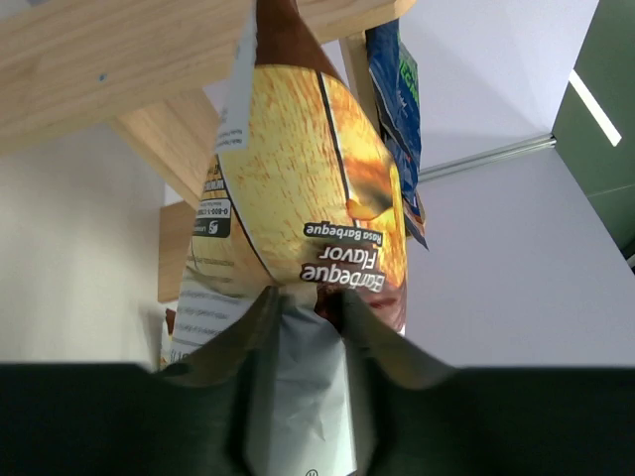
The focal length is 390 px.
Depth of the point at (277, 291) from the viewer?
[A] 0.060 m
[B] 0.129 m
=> B
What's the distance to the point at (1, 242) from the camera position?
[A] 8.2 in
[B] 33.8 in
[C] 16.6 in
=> C
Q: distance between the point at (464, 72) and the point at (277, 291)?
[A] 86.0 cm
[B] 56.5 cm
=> A
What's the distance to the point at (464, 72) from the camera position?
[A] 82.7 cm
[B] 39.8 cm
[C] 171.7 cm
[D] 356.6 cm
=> A
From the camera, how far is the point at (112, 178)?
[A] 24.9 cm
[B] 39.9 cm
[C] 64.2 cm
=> C
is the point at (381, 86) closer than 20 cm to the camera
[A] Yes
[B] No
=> B
